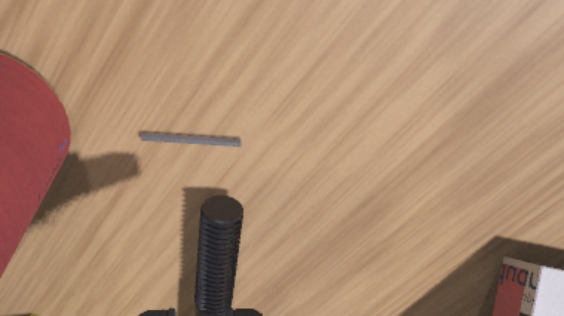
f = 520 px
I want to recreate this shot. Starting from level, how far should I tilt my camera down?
56 degrees
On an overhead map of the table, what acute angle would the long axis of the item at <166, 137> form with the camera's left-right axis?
6 degrees
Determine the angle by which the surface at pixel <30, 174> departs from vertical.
0 degrees
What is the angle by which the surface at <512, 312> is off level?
90 degrees
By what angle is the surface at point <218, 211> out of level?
90 degrees
